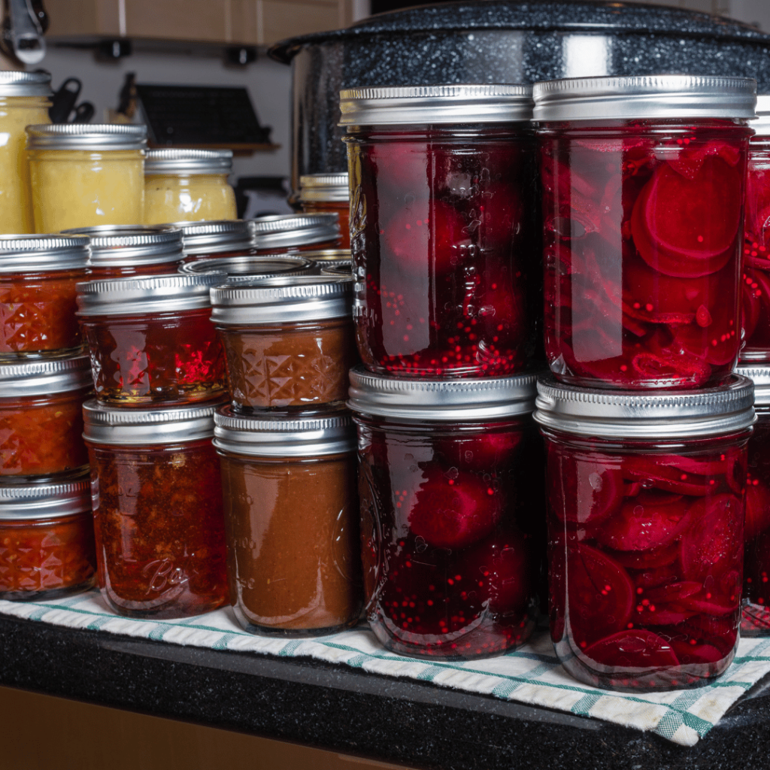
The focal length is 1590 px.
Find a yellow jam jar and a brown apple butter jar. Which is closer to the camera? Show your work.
Yellow jam jar: at (86, 174), depth: about 94.7 cm
Brown apple butter jar: at (291, 520), depth: about 73.4 cm
Depths: 73.4 < 94.7
Answer: brown apple butter jar
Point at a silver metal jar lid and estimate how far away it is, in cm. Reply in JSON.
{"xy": [644, 98], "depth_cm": 63.7}
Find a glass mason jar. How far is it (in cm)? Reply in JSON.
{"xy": [645, 531], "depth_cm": 64.5}
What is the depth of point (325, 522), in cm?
73.9
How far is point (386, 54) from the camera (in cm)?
109.8
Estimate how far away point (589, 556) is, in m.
0.66
